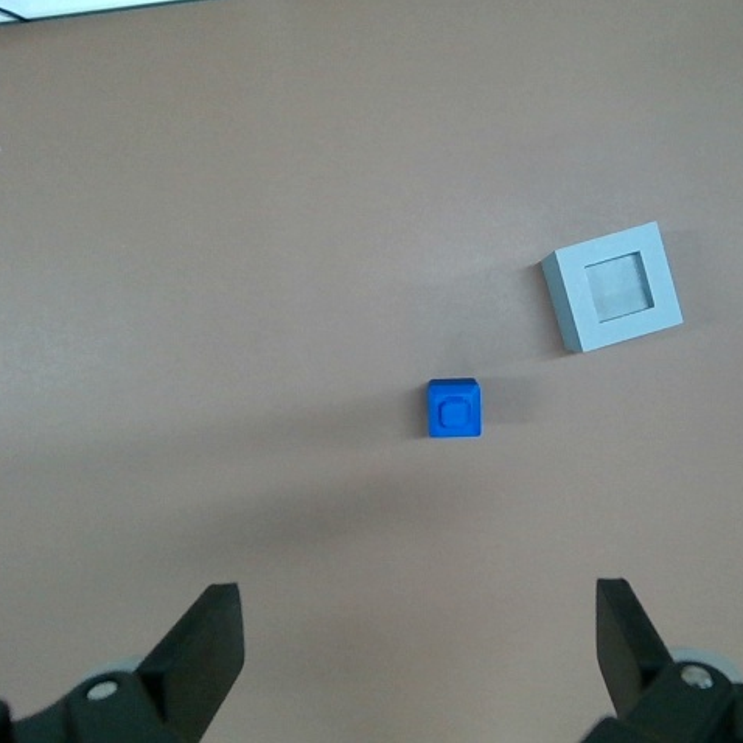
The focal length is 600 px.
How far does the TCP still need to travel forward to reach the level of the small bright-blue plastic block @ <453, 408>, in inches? 14.2
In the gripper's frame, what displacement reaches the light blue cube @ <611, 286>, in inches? right: 5.4, up: 3.1, forward: 14.8
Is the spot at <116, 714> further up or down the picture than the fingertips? down
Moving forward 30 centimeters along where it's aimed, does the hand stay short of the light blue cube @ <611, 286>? yes
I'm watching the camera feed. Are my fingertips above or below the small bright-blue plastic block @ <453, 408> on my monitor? below
